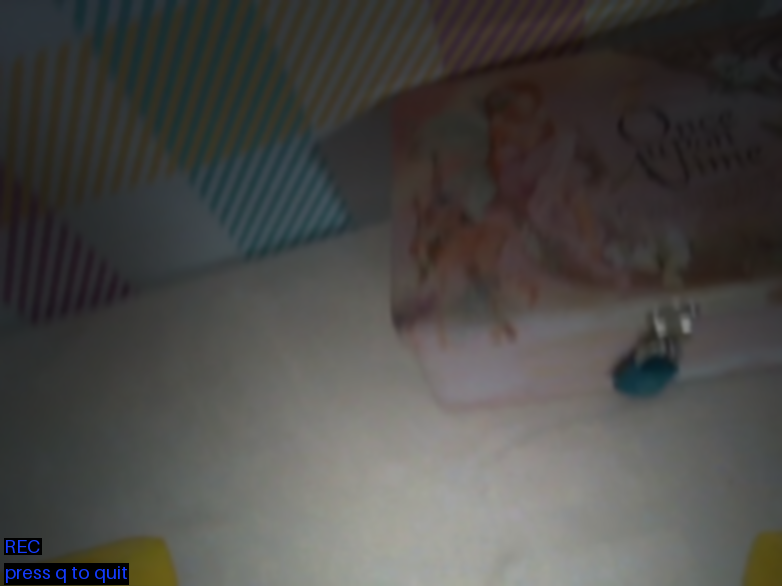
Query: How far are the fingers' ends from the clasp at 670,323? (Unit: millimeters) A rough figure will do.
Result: 187
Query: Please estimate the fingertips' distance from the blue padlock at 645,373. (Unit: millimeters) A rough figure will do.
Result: 208
